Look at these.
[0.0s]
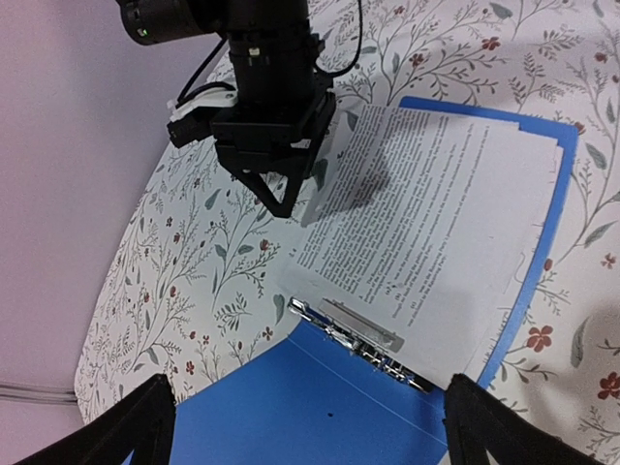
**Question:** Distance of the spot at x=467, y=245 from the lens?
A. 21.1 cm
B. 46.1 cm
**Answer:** A

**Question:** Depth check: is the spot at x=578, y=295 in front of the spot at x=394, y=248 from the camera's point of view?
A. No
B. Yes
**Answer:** B

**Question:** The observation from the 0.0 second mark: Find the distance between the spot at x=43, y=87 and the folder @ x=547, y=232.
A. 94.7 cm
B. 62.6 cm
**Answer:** B

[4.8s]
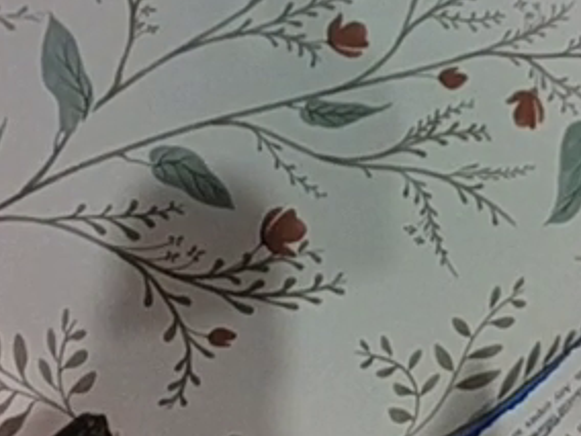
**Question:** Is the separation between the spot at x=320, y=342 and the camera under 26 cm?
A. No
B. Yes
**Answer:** B

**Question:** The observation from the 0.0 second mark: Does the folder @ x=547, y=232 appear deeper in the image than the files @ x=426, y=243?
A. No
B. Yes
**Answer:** A

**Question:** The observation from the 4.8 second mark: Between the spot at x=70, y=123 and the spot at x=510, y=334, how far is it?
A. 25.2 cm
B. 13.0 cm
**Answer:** B

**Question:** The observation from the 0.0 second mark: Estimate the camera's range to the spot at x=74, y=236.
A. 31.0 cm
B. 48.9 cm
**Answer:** B

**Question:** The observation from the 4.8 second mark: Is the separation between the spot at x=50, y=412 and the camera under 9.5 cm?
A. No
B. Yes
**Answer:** A

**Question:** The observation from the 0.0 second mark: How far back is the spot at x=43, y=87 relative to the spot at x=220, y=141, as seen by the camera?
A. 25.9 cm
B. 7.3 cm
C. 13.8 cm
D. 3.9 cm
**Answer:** C

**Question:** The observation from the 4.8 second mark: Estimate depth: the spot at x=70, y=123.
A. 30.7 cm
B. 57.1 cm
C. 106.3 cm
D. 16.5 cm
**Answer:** D

